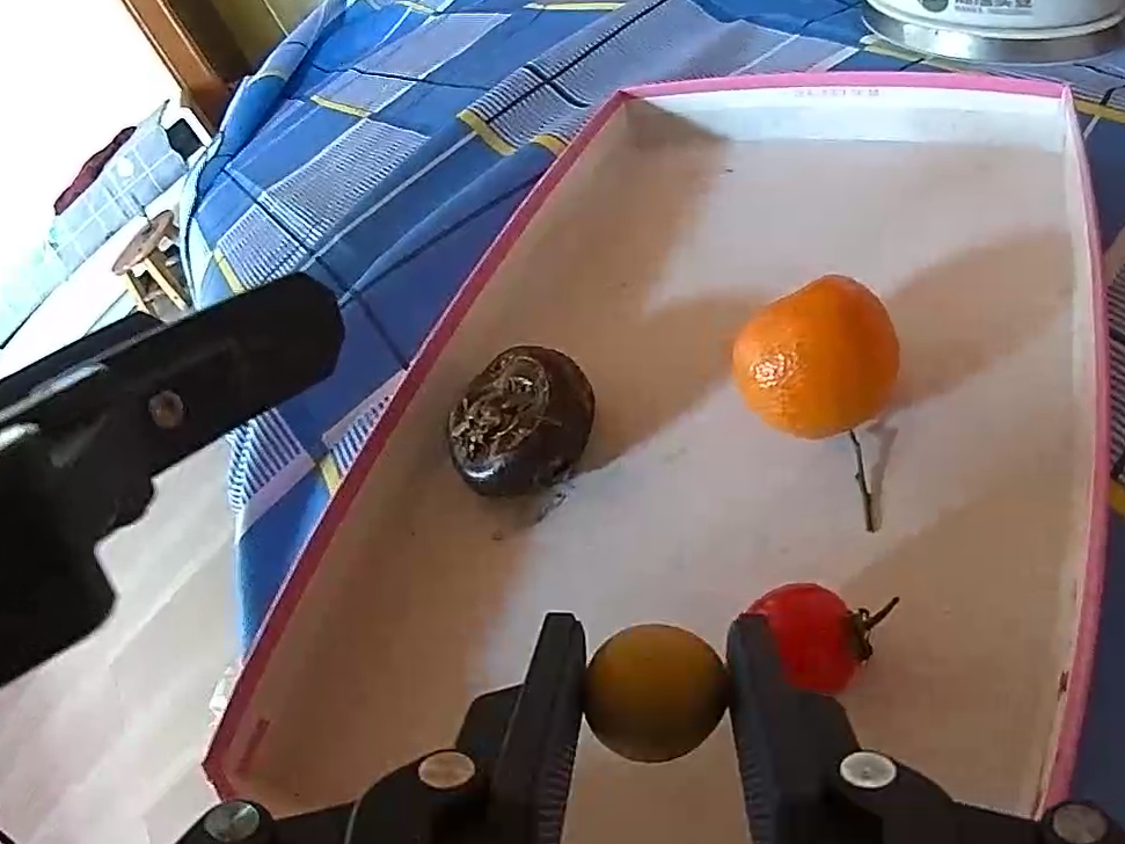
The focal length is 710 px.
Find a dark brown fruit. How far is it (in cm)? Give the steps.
Position in the image: (524, 412)
Edges: (465, 481), (578, 367)
Apparent size = √((578 - 465)² + (481 - 367)²) = 161 px
Physical size ≈ 4.4 cm
Distance from the camera = focal length · physical size / apparent size = 710 · 4.4 / 161 = 19.4 cm
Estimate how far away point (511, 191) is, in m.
0.283
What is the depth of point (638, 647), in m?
0.105
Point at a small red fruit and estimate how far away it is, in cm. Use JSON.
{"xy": [819, 637], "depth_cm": 13.1}
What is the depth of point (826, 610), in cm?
13.4
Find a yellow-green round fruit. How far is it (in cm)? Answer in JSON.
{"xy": [652, 678], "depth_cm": 10.0}
